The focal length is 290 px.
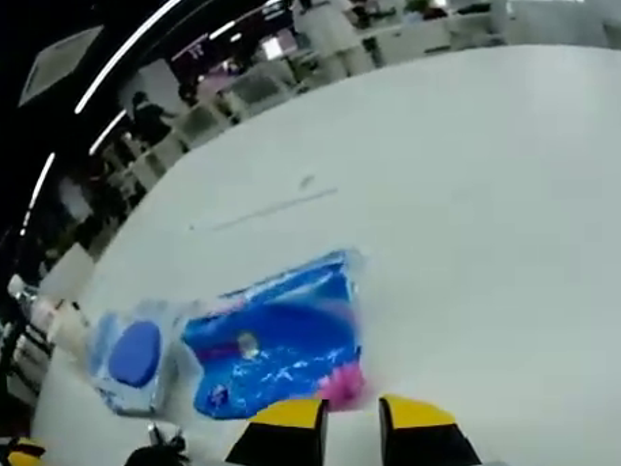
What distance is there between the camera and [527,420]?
0.273ft

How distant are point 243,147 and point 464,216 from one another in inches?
21.23

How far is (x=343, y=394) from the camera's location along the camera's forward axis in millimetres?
133

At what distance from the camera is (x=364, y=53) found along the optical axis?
2081 millimetres

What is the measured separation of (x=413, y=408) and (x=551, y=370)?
0.08m

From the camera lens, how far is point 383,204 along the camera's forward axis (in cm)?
24.7

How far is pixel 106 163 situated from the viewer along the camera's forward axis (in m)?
3.54

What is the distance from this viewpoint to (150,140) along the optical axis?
2827mm

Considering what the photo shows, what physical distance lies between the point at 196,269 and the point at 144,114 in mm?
3252

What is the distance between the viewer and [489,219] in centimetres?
18.0

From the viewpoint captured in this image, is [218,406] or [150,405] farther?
[150,405]

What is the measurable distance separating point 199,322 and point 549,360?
0.707ft

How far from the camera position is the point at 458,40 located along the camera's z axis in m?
2.11

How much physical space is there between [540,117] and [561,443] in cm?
33.7

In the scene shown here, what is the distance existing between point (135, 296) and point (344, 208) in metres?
0.33

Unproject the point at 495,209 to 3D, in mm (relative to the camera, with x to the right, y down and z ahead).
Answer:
(136, -20, 184)

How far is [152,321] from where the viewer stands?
26.5cm

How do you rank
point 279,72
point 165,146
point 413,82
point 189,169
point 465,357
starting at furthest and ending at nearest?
point 165,146 > point 279,72 > point 189,169 > point 413,82 > point 465,357

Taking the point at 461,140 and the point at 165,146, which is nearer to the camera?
the point at 461,140

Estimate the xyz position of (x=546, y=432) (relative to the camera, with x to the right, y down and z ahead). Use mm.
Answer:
(105, 89, 73)

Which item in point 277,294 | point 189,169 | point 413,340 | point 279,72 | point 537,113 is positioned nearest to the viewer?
point 413,340

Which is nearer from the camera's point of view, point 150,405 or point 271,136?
point 150,405

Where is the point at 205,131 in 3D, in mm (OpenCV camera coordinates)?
(-1038, -1007, 2586)
